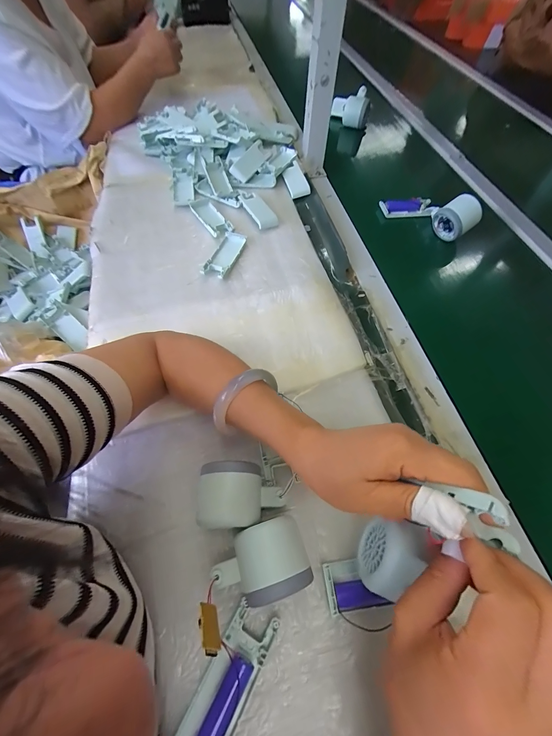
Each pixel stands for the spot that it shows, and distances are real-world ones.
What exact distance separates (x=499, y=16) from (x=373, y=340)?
4.943 ft

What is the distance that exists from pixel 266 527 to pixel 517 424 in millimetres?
645

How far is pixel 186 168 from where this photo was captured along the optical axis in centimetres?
60.0

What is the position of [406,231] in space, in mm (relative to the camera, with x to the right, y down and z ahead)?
(254, -267, 576)

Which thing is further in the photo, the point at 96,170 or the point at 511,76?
the point at 511,76

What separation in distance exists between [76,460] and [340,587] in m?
0.241

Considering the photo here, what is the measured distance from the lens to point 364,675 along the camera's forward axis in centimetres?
24.0

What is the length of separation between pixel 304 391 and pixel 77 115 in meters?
0.794

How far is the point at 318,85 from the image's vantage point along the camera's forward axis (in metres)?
0.521

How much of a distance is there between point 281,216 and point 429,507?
20.54 inches

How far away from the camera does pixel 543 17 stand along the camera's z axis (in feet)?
2.611

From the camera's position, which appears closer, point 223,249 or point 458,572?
point 458,572

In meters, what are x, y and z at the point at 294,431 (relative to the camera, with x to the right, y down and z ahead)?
(0.014, 0.049, 0.231)

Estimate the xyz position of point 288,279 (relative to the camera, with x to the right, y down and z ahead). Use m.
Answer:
(0.019, -0.137, 0.455)

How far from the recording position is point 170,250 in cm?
50.2

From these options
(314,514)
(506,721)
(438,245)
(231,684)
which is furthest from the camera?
(438,245)

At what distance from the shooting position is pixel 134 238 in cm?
51.0

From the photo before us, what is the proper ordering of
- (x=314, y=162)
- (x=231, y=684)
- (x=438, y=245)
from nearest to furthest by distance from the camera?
(x=231, y=684), (x=438, y=245), (x=314, y=162)

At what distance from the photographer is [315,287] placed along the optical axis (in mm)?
443

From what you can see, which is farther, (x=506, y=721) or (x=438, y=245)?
(x=438, y=245)

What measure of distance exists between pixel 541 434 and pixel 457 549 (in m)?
0.609

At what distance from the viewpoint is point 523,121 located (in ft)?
2.773

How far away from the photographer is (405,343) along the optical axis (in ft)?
1.360
